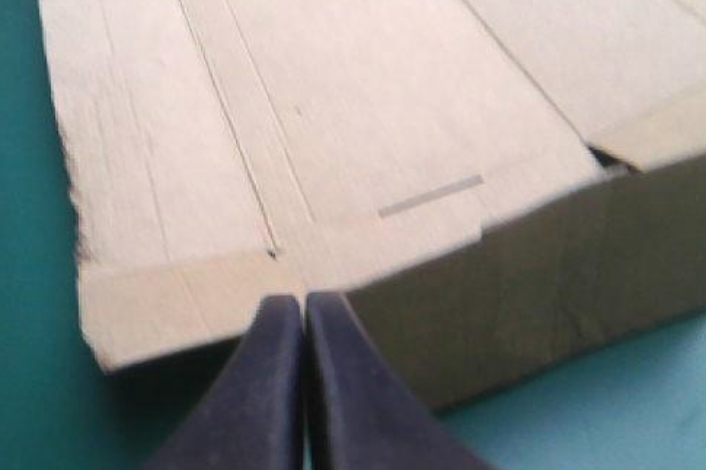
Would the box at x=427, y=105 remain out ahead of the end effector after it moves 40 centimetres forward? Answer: No.
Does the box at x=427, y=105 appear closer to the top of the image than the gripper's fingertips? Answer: Yes.
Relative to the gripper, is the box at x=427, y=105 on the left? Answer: No.
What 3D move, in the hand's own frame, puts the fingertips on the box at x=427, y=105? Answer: Right: 7.8 centimetres, down: 4.8 centimetres, forward: 29.9 centimetres.
